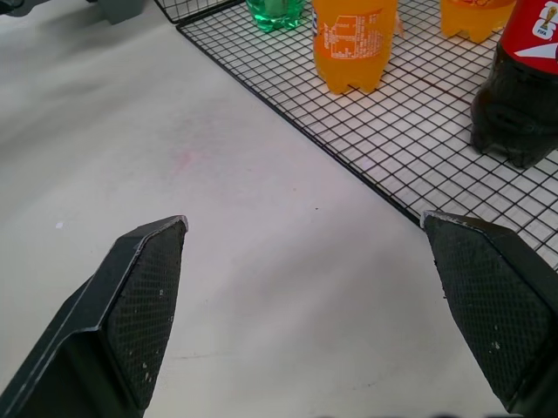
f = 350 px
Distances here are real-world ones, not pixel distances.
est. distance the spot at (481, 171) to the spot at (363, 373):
15 cm
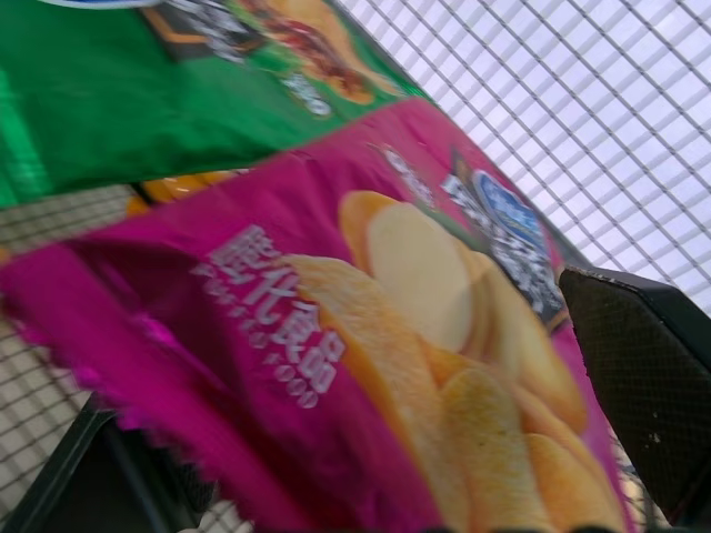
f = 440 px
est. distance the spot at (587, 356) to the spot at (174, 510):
8 cm
